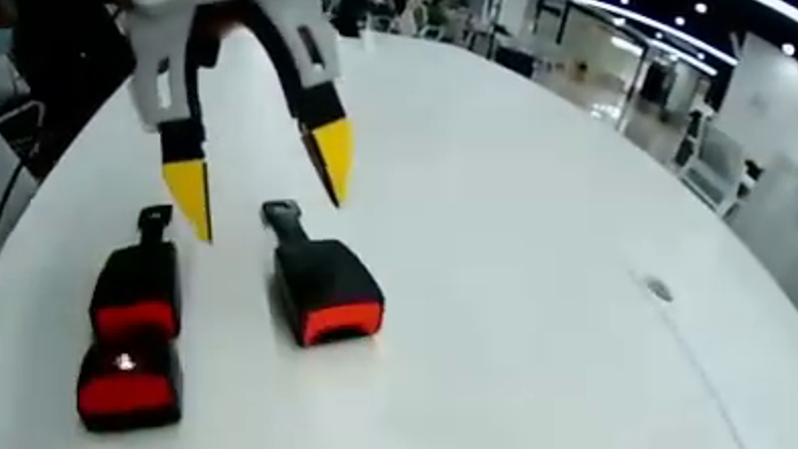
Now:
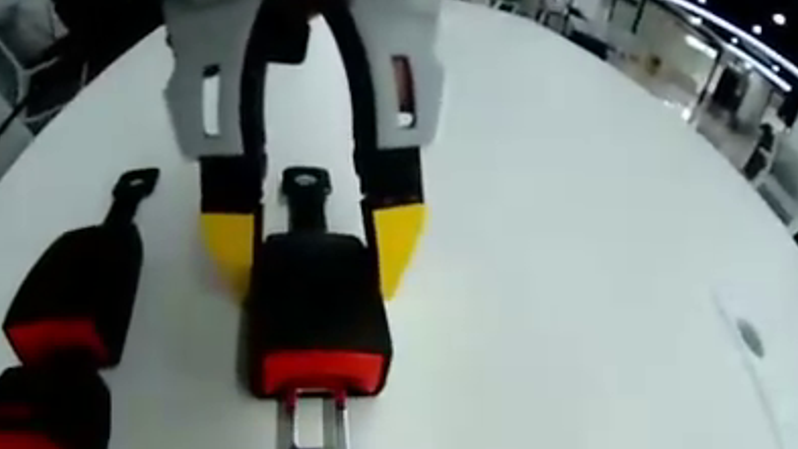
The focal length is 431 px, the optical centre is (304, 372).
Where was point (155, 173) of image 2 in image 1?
[169, 209]
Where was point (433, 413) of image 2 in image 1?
[409, 344]
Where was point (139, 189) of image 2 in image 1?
[159, 221]
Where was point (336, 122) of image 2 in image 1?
[299, 158]
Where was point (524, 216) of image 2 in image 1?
[455, 212]
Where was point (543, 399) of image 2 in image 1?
[485, 329]
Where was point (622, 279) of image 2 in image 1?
[539, 247]
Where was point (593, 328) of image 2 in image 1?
[518, 282]
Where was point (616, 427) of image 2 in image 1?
[545, 344]
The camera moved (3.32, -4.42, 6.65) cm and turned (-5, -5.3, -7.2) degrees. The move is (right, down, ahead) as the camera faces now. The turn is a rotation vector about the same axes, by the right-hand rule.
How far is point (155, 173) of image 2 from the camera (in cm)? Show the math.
Match in image 1: (169, 209)
Lens distortion: too large to triangulate
Depth by eye ≈ 24.1 cm
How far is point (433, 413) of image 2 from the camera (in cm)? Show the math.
Match in image 1: (409, 344)
Lens distortion: small
Corrected for the turn = (409, 344) rotated by (5, 5.3, 7.2) degrees = (459, 321)
Disparity in y = 321 - 413 = -92 px
Pixels from centre = 321 - 372 = -51 px
Depth = (focal length * move down - pixels from centre * move ahead) / disparity = (431 * (-4.42) - (-51) * 6.65) / (-92) = (-1905.02 - (-339.15)) / (-92) = -1565.87 / (-92) = 17.0 cm
